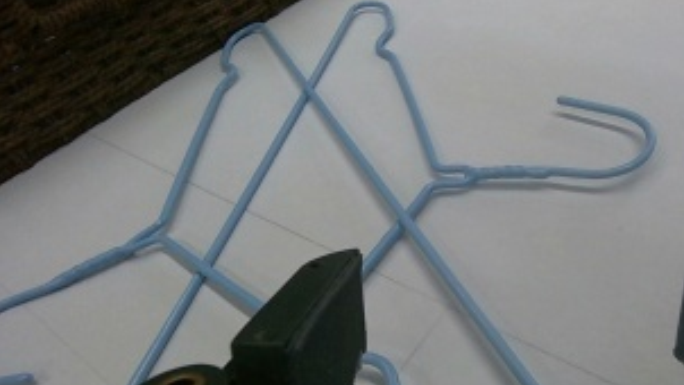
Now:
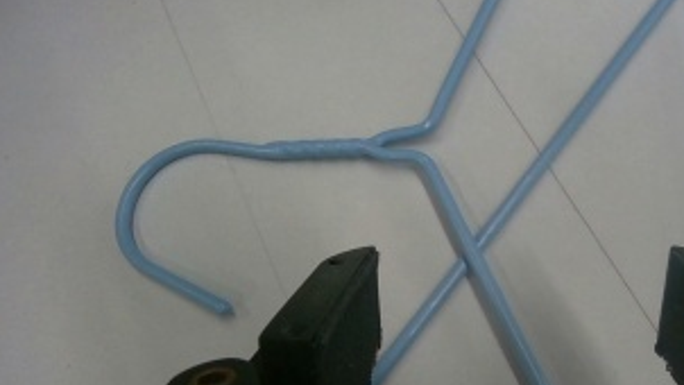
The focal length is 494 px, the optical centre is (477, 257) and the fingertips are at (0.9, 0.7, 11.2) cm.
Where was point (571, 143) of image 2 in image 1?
[257, 193]
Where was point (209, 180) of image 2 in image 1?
[12, 320]
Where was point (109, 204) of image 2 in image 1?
out of view
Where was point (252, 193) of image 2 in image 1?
[43, 313]
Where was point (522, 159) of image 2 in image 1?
[226, 213]
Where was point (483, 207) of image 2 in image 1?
[206, 245]
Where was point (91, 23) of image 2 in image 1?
out of view
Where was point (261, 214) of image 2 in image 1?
[52, 321]
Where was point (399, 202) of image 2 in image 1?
[151, 269]
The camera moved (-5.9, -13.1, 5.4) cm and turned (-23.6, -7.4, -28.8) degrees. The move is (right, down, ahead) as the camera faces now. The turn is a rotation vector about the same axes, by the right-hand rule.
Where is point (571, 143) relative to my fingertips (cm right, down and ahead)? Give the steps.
In image 1: (257, 193)
Lens distortion: small
With the camera's turn undone = (257, 193) rotated by (23.6, 7.4, 28.8) degrees = (414, -127)
Disparity in y = -127 - 143 = -270 px
Pixels from centre = -127 - 257 = -384 px
Depth = (focal length × move down - pixels from centre × move ahead) / disparity = (494 × (-13.1) - (-384) × 5.4) / (-270) = (-6471.4 - (-2073.6)) / (-270) = -4397.8 / (-270) = 16.3 cm
Right of the camera = (x - centre x) × depth / focal length = (571 - 477) × 16.3 / 494 = 3.1 cm
Down from the camera = (y - centre y) × depth / focal length = (143 - 257) × 16.3 / 494 = -3.8 cm
Offset = (right, down, depth) - fingertips = (3.1, -3.8, 16.3) - (0.9, 0.7, 11.2) = (2.2, -4.5, 5.1) cm
Would closing now pinch that exact spot? no
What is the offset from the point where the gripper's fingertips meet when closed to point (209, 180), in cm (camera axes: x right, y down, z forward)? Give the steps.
In image 1: (12, 320)
Lens distortion: small
With the camera's turn undone = (12, 320) rotated by (23.6, 7.4, 28.8) degrees = (147, -102)
Disparity in y = -102 - 180 = -282 px
Pixels from centre = -102 - 257 = -359 px
Depth = (focal length × move down - pixels from centre × move ahead) / disparity = (494 × (-13.1) - (-359) × 5.4) / (-282) = (-6471.4 - (-1938.6)) / (-282) = -4532.8 / (-282) = 16.1 cm
Right of the camera = (x - centre x) × depth / focal length = (209 - 477) × 16.1 / 494 = -8.7 cm
Down from the camera = (y - centre y) × depth / focal length = (180 - 257) × 16.1 / 494 = -2.5 cm
Offset = (right, down, depth) - fingertips = (-8.7, -2.5, 16.1) - (0.9, 0.7, 11.2) = (-9.6, -3.2, 4.9) cm
Would closing now pinch that exact spot? no
